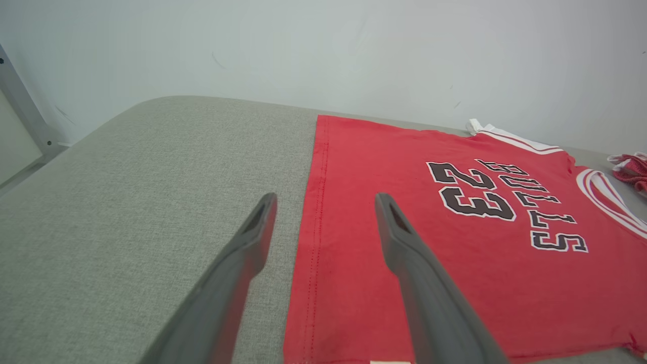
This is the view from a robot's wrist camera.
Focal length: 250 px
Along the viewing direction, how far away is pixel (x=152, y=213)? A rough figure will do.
8 inches
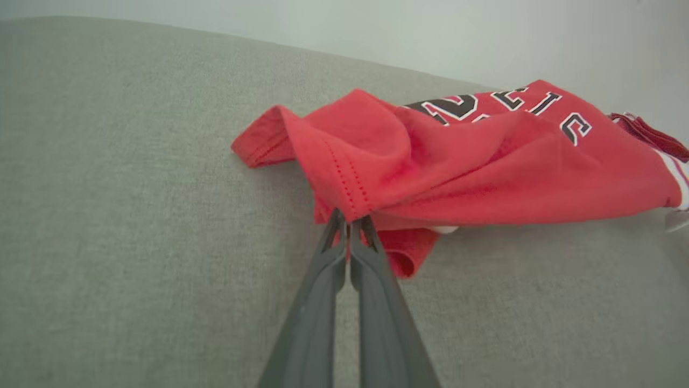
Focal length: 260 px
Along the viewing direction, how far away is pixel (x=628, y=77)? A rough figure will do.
26 inches
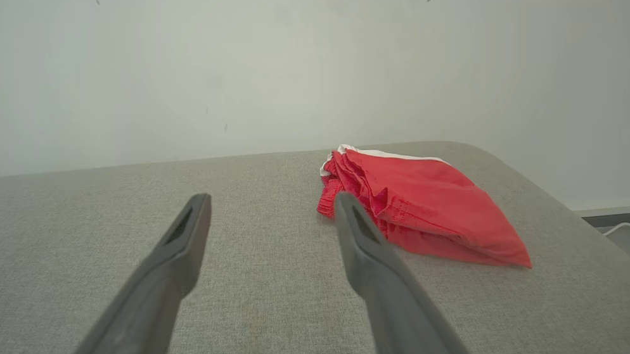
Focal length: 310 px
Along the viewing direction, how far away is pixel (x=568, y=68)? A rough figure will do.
25 inches
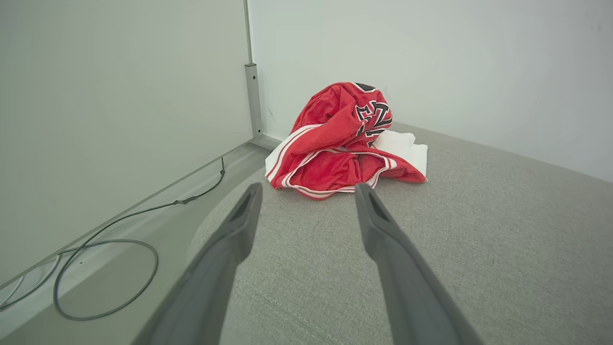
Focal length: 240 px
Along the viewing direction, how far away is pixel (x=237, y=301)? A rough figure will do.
9 inches
